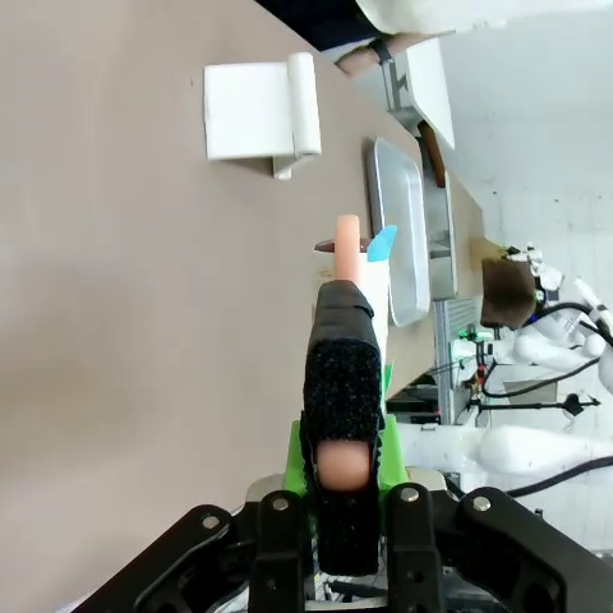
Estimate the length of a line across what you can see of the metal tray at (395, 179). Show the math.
True size ~ 37.1 cm
Edges: (392, 144), (407, 324)
Size in pixels = sqrt((407 - 392)**2 + (324 - 144)**2) = 181 px
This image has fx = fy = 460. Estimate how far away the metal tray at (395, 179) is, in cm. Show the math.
Depth = focal length * true size / size in pixels = 460 * 37.1 / 181 = 94.3 cm
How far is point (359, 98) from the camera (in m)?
0.80
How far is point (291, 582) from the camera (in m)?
0.08
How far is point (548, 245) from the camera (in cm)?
378.6
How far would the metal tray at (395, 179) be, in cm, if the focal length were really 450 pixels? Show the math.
Depth = focal length * true size / size in pixels = 450 * 37.1 / 181 = 92.2 cm
